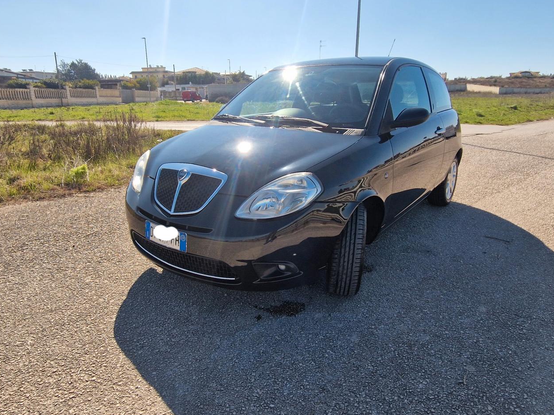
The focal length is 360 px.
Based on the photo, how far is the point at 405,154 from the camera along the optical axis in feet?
9.68

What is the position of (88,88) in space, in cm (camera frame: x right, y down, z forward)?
(-2412, -1519, 4617)

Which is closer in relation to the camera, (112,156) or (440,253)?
(440,253)

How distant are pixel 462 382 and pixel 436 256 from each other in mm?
1561

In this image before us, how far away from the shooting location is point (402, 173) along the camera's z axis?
2.93 meters

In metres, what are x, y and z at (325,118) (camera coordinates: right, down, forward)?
(0.39, -0.71, 2.88)

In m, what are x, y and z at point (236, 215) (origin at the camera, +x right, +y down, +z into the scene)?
(-0.23, 0.05, 2.03)

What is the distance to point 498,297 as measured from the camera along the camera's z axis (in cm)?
258

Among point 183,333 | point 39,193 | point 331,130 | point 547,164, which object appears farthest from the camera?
point 547,164

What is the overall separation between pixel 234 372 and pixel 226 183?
1033mm

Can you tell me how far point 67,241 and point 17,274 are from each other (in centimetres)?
65

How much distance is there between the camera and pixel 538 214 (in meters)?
4.24

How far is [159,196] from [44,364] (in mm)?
1087

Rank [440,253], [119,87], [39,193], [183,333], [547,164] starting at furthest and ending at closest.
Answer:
[119,87], [547,164], [39,193], [440,253], [183,333]

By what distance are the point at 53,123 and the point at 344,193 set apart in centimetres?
1674

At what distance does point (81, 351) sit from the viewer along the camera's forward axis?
2002 millimetres

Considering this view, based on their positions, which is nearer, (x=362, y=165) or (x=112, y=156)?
(x=362, y=165)

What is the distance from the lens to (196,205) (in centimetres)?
212

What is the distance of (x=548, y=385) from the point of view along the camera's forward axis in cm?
179

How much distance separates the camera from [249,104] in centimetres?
342

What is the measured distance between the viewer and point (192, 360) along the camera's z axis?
1944 mm

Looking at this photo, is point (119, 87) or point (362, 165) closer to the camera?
point (362, 165)

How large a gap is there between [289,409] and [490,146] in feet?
30.4
